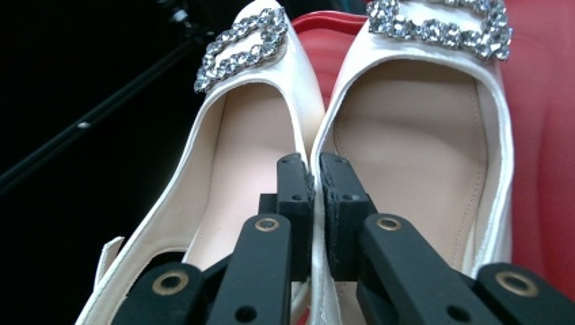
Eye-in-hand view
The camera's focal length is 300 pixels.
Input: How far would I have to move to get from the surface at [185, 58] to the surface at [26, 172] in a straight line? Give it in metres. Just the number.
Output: 0.703
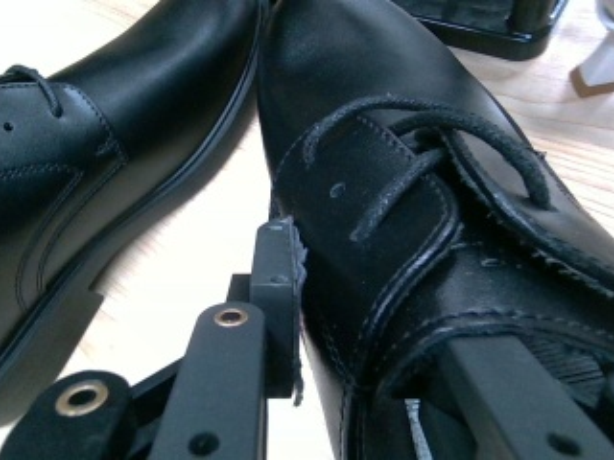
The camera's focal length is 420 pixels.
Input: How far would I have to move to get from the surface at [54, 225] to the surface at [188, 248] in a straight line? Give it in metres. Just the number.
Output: 0.067
